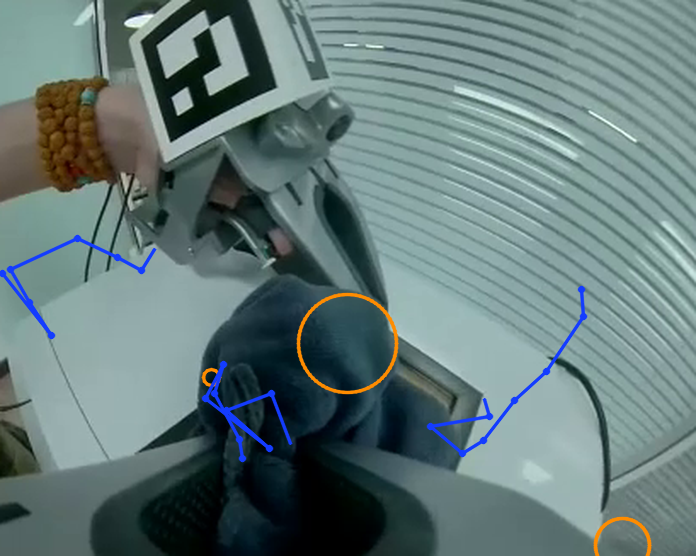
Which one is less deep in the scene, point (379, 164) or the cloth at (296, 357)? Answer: The cloth at (296, 357)
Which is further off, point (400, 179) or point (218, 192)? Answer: Point (400, 179)
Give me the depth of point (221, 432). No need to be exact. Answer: 79 mm
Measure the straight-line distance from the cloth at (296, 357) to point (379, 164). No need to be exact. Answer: 401 mm
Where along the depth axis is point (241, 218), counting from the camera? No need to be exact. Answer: 113 mm
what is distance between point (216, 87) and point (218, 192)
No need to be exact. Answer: 47 mm
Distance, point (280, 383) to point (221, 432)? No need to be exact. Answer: 32 mm
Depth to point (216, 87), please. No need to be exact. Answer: 70 mm
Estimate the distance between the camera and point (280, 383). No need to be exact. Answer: 85 mm
